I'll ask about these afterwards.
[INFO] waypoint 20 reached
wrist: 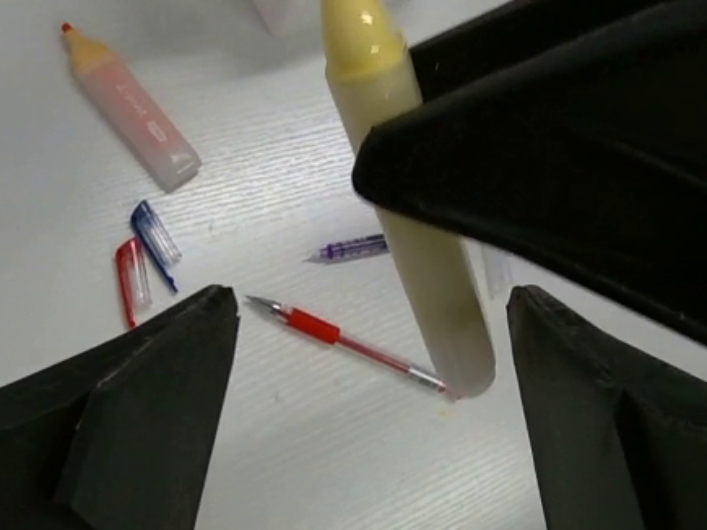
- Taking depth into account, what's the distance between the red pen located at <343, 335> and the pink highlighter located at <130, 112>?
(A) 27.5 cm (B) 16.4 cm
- (B)
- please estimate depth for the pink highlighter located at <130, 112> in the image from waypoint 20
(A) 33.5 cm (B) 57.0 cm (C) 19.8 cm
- (A)
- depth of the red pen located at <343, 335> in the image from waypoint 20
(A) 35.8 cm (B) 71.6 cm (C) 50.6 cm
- (A)
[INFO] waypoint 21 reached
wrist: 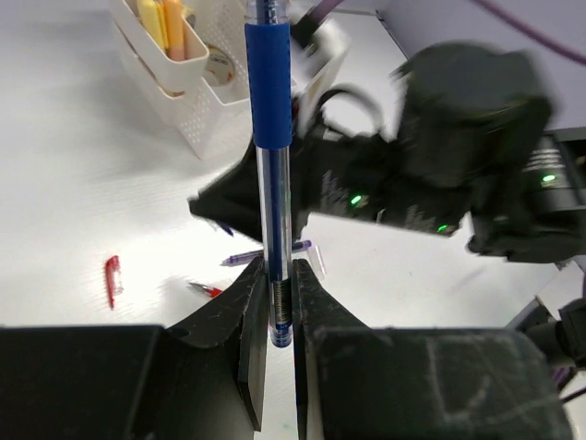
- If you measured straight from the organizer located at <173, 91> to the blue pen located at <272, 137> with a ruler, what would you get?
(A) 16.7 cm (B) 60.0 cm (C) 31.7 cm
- (C)
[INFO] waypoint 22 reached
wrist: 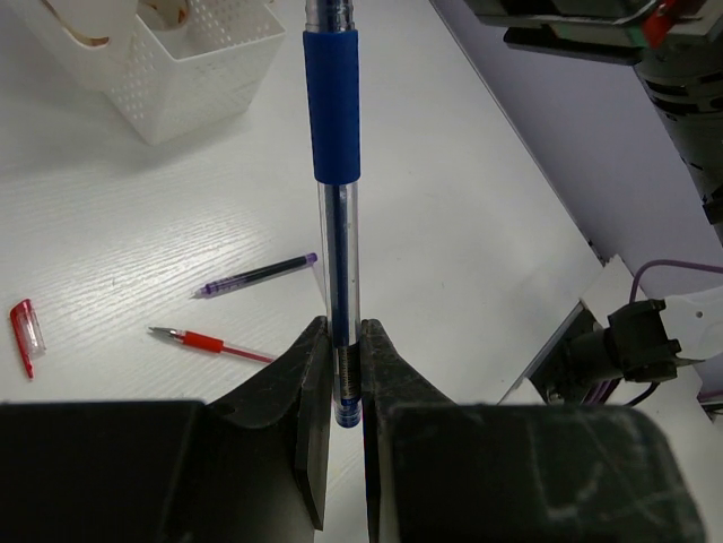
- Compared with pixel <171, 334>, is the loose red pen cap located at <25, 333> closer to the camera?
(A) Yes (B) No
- (A)
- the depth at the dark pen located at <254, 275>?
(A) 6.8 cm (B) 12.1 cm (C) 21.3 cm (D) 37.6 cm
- (D)
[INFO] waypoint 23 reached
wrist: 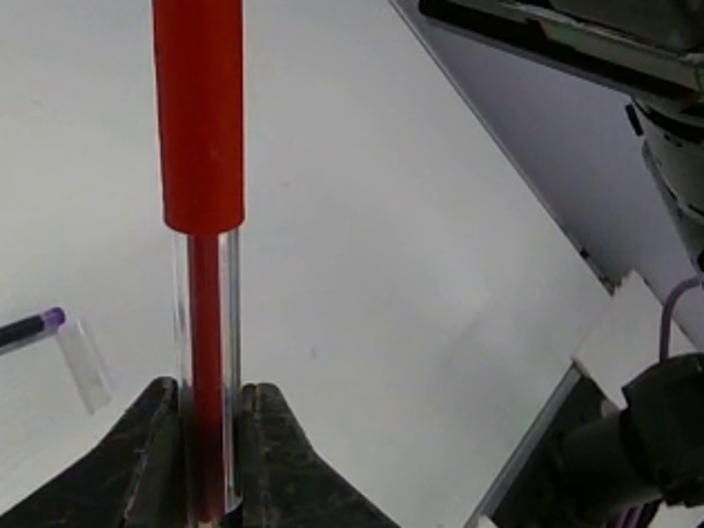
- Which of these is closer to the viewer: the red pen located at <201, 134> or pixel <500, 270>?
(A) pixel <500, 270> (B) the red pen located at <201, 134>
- (B)
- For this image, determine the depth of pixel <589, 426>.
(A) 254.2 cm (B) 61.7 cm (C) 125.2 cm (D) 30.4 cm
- (B)
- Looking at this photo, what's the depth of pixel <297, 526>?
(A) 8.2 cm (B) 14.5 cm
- (A)
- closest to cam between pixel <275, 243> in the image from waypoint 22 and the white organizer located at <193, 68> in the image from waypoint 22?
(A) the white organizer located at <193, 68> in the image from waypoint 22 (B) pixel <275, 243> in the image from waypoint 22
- (A)
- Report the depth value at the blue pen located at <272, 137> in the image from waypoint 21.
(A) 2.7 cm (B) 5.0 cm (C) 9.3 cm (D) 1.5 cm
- (C)
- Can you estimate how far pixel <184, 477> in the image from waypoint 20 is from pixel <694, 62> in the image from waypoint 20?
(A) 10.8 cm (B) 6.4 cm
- (A)
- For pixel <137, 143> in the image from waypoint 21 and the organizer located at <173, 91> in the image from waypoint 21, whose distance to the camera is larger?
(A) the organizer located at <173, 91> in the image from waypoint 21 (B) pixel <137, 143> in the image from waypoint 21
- (B)
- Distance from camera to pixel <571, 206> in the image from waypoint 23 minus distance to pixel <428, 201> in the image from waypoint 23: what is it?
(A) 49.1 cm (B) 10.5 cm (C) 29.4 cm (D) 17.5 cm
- (D)
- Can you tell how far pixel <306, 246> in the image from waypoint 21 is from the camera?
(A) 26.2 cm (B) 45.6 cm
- (B)
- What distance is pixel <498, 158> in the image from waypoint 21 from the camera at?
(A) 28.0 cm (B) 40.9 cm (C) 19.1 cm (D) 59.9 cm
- (C)
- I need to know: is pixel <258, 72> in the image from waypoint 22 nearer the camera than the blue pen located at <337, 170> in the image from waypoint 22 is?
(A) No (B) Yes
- (A)
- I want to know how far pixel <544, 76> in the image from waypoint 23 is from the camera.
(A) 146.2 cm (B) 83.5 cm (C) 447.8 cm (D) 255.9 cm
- (B)
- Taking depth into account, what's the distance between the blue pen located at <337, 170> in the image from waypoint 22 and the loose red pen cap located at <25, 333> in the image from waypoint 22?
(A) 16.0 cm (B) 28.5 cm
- (B)
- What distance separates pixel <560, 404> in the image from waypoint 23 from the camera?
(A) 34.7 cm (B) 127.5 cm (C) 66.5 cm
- (C)
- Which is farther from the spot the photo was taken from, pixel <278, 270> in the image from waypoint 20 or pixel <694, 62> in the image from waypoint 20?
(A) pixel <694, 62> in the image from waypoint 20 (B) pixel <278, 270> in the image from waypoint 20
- (B)
